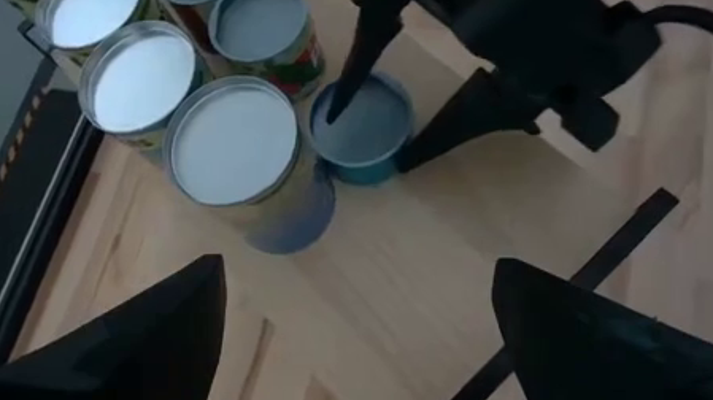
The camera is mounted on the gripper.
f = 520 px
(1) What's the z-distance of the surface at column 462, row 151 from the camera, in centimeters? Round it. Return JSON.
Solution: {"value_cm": 33}
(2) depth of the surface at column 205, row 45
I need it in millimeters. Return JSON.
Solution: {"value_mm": 363}
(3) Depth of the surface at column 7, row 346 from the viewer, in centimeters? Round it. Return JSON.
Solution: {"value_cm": 47}
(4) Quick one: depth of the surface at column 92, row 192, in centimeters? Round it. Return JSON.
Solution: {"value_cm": 52}
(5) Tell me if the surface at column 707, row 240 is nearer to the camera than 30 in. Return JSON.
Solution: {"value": true}
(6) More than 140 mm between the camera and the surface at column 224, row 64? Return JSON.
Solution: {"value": true}
